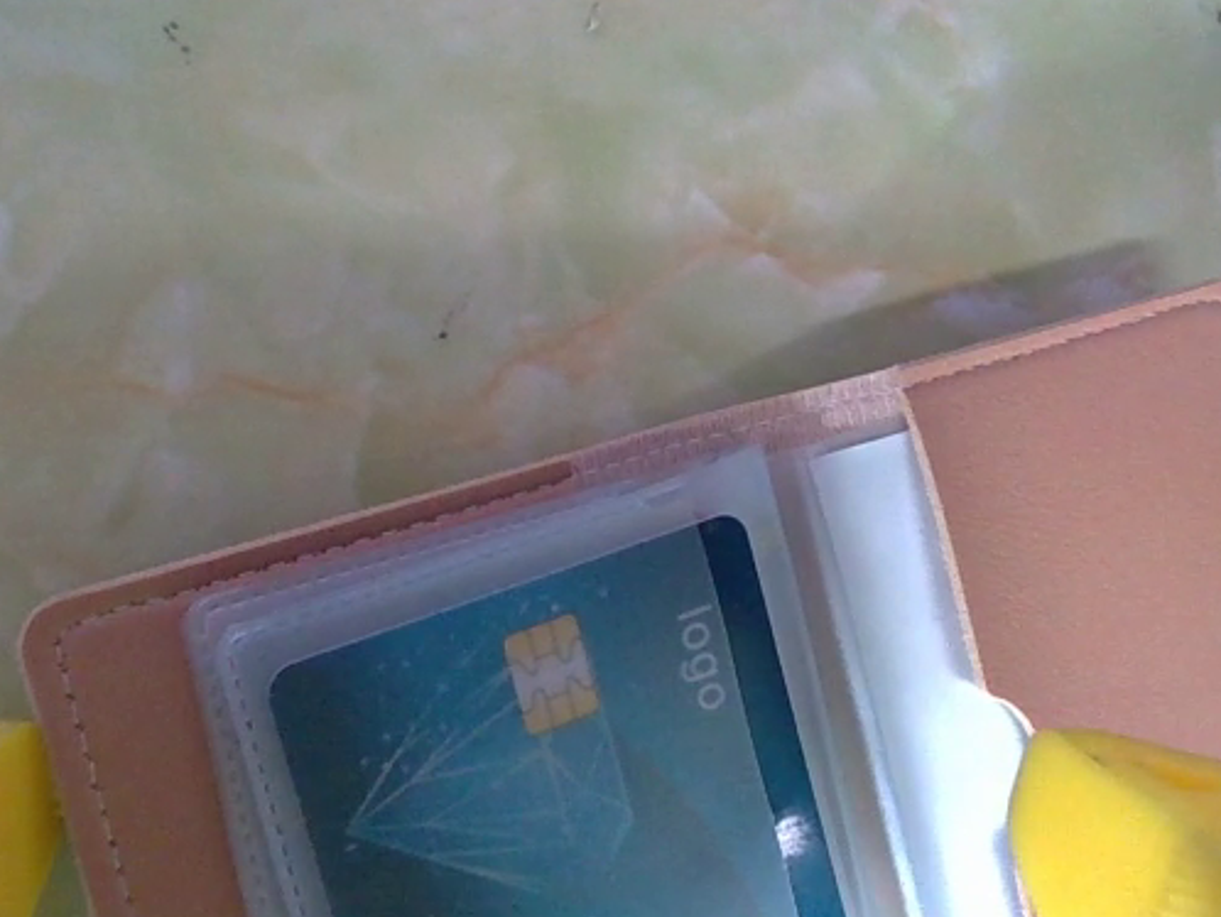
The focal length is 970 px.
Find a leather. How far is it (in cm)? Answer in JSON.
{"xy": [1106, 469], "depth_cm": 12.6}
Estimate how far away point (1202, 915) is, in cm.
6.7
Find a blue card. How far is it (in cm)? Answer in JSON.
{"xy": [557, 795], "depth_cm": 10.1}
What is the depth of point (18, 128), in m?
0.098
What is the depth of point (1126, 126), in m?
0.145
